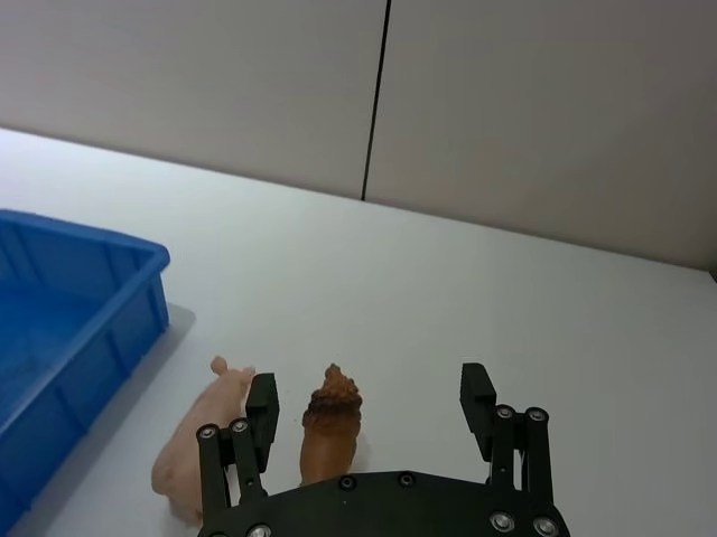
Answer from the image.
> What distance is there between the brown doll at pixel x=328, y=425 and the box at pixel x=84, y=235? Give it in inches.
9.4 inches
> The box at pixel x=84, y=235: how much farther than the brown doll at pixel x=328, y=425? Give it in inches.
3.5 inches
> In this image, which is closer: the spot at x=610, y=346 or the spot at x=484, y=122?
the spot at x=610, y=346
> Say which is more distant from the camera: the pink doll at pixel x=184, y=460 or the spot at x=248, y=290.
the spot at x=248, y=290
